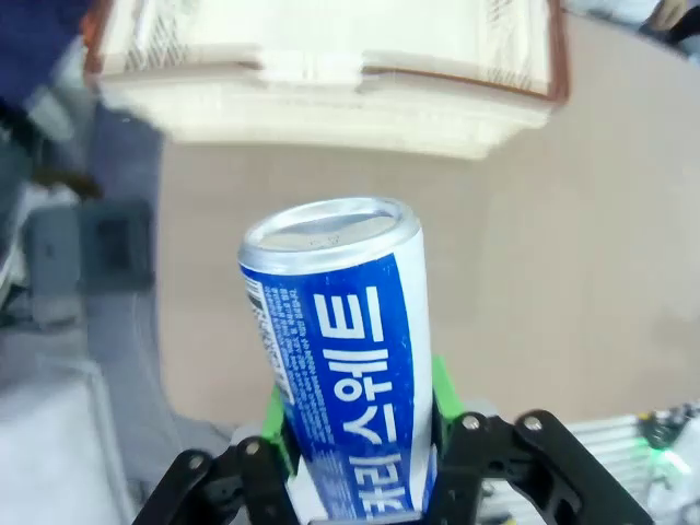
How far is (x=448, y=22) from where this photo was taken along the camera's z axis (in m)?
0.435

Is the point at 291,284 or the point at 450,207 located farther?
the point at 450,207

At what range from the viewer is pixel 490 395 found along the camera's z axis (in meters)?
0.486

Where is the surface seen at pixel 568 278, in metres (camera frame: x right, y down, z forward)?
(0.289, 0.012, 0.475)

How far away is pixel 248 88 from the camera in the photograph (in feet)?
0.920

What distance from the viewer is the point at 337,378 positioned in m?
0.107

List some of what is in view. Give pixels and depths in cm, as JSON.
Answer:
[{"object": "basket", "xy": [329, 77], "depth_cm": 25.6}]

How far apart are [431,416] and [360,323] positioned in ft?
0.152

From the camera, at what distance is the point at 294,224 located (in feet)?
0.380

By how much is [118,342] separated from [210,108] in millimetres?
1440

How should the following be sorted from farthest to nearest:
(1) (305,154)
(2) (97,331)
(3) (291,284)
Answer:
(2) (97,331)
(1) (305,154)
(3) (291,284)

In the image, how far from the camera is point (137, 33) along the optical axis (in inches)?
11.44

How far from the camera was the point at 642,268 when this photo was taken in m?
0.474

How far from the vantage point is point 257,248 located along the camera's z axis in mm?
103

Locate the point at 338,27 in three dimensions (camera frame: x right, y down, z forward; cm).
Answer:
(-1.7, -30.4, 43.6)

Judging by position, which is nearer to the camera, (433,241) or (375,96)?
(375,96)

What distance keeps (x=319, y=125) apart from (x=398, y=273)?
321 mm

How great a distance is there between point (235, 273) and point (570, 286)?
0.437 meters
